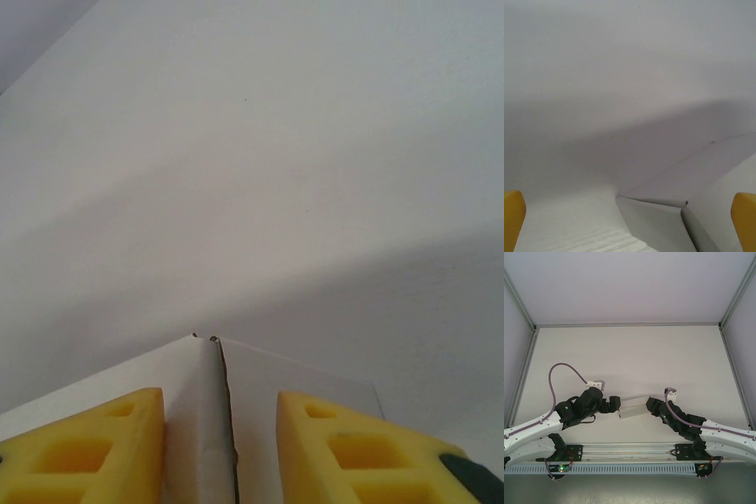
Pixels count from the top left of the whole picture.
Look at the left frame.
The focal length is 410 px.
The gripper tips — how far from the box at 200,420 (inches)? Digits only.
0.5
